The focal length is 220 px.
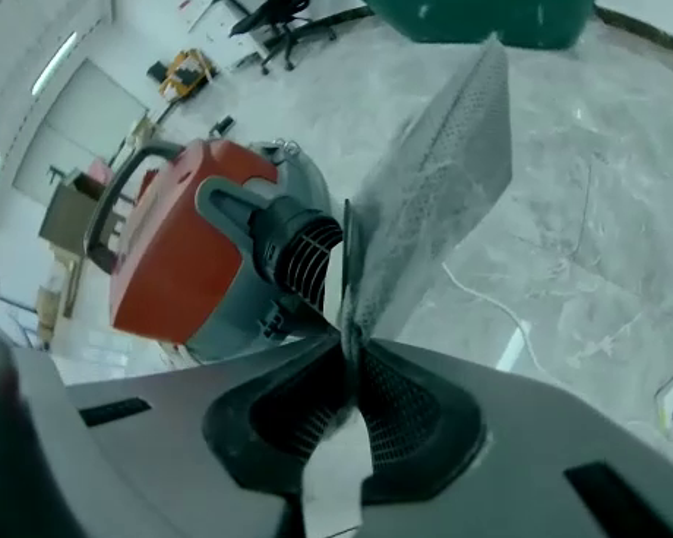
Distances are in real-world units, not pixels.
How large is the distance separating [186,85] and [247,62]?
1499 mm

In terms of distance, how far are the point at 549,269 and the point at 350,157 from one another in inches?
24.71

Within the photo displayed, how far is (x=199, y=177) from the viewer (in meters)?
0.126

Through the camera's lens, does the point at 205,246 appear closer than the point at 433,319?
Yes

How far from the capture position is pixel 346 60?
87.4 cm

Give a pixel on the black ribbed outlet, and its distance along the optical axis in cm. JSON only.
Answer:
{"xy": [294, 247], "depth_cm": 12.4}

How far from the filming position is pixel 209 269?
0.144m

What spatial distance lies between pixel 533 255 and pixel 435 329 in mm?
260

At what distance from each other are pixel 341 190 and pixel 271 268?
0.559 metres

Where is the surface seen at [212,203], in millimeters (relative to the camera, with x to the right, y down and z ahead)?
(-78, -38, 124)

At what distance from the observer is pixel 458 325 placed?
1.347 ft

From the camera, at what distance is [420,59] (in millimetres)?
635

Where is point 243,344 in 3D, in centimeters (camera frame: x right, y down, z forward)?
(-8.1, 6.8, 18.7)

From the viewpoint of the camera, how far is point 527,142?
15.62 inches

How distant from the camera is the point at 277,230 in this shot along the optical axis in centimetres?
12.9

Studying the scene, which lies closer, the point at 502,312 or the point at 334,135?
the point at 502,312

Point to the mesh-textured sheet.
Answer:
(442, 186)

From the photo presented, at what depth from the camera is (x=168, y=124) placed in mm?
2835

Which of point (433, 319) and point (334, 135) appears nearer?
point (433, 319)
